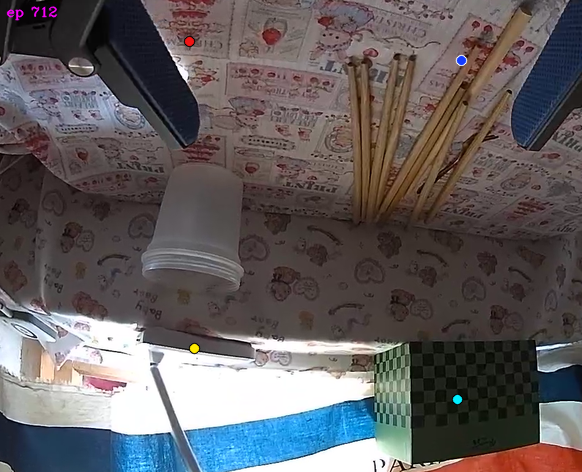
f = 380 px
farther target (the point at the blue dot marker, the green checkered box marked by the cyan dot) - The green checkered box marked by the cyan dot
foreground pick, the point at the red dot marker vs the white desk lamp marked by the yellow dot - The point at the red dot marker
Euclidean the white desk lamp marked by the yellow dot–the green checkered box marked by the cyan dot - 28 centimetres
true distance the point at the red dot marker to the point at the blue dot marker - 17 centimetres
